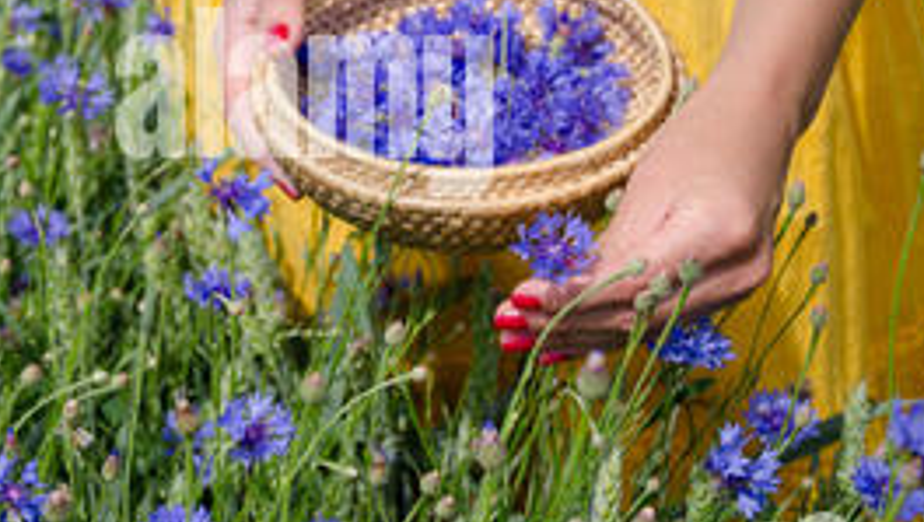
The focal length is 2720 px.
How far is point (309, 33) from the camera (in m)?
1.392
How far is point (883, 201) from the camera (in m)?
1.489
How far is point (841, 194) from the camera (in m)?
1.434
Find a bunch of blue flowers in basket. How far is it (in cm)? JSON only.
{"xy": [470, 85], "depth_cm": 134.0}
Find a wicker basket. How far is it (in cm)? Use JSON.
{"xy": [446, 187], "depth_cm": 127.9}
